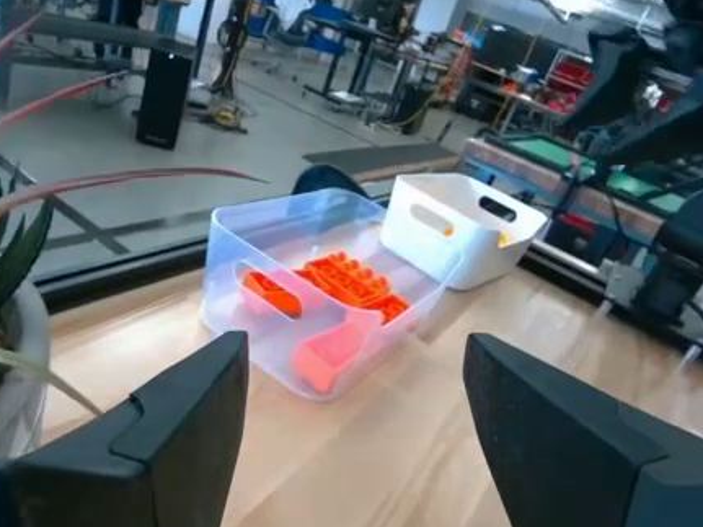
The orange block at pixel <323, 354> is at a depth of 33.1 centimetres.
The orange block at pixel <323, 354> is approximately 2.9 centimetres in width.
